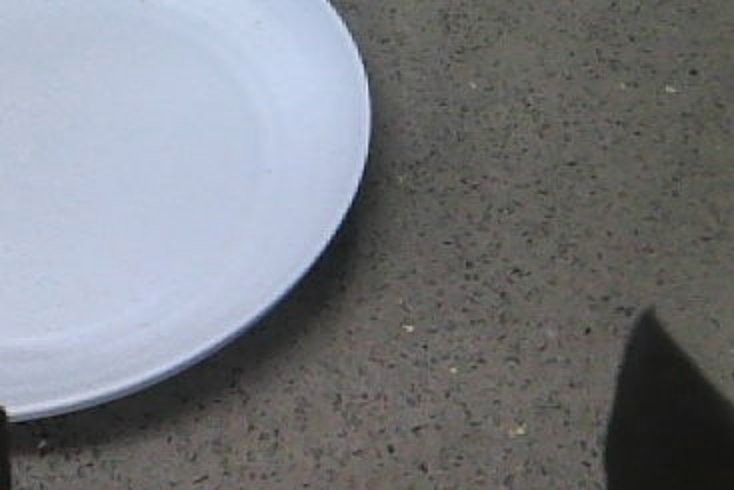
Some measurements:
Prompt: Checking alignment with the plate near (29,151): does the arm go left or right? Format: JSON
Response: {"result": "left"}

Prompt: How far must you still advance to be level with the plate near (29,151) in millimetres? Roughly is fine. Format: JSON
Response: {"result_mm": 232}

